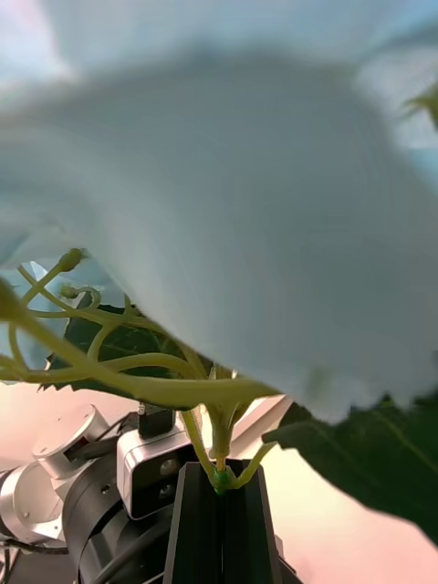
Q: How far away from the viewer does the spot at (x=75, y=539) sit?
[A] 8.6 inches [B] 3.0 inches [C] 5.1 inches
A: A
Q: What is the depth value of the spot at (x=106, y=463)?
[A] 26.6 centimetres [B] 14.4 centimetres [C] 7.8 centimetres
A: A
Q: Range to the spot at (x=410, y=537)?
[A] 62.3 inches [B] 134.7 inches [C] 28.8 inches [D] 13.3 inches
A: D
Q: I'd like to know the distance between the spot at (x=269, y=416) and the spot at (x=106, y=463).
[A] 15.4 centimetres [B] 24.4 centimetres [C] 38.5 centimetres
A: C
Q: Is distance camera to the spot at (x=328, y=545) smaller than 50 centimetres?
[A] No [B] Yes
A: B
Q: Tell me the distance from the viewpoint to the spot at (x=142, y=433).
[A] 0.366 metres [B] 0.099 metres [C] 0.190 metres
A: C
